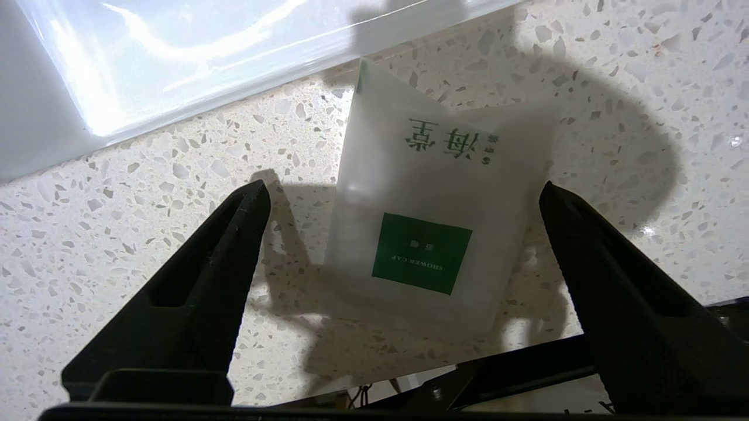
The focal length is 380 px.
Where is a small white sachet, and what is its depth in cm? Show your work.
Location: (433, 223)
Edge pixels: (337, 185), (524, 228)
Size in the image = sqrt((524 - 337)^2 + (228 - 185)^2) = 192 px
Physical size ≈ 6.8 cm
Distance = focal length * physical size / size in the image = 380 * 6.8 / 192 = 13.5 cm
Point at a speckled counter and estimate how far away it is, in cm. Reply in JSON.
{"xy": [117, 234], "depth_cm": 14.5}
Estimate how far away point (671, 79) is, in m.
0.12
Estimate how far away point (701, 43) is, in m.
0.12
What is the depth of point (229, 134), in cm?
13.0
